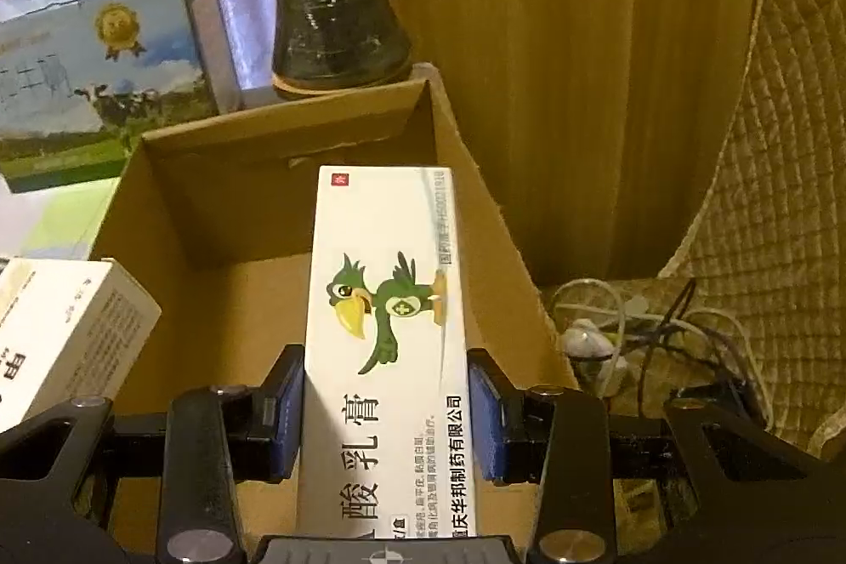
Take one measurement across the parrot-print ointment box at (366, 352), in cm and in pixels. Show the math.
Real size ≈ 3.4 cm
Edges: (305, 352), (464, 352)
Size in the image = 464 - 305 = 159 px
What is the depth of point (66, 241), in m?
0.564
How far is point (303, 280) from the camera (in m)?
0.478
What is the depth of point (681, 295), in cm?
76.8
